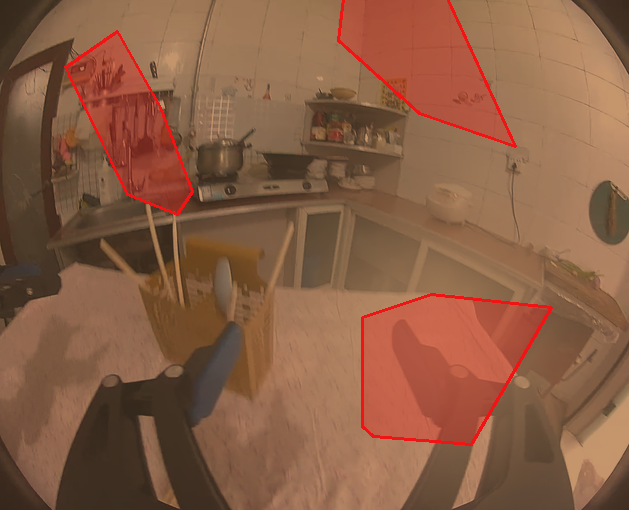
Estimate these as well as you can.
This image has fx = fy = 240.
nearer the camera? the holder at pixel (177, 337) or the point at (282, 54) holder at pixel (177, 337)
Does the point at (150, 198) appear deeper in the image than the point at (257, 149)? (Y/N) N
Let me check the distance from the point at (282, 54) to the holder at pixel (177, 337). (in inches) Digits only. 70.8
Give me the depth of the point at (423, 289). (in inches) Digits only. 42.1
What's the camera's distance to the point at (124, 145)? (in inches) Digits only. 28.9
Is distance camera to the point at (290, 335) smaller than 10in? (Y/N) N
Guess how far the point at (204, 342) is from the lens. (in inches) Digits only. 9.0
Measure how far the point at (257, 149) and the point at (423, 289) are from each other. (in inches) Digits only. 51.8
